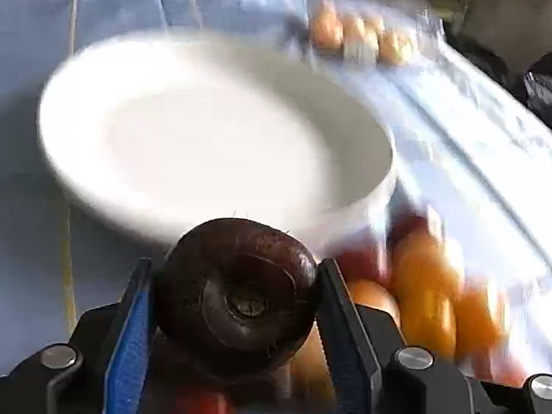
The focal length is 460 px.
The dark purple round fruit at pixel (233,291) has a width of 41 millimeters.
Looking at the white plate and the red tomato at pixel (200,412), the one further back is the white plate.
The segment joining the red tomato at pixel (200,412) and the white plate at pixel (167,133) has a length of 220 millimeters.
